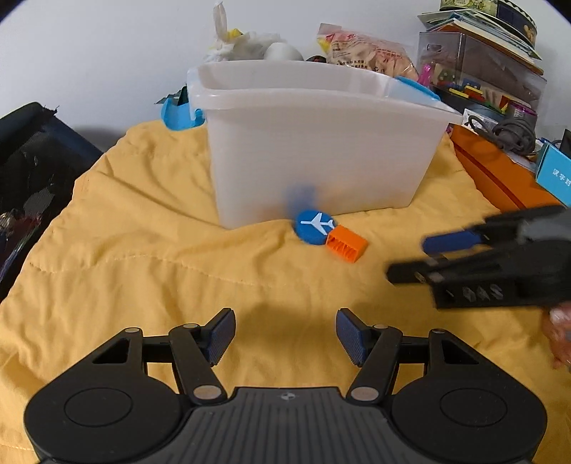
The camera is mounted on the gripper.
The camera sees the spot at pixel x=289, y=384 at a depth of 5.7 inches.
Relative to the camera, the spot at pixel x=265, y=161 sits at a depth of 7.6 inches.
The vector from the spot at pixel x=148, y=90 to the spot at pixel x=216, y=427 has a length of 32.9 inches.
Looking through the camera, the spot at pixel x=216, y=427 is about 1.9 inches away.
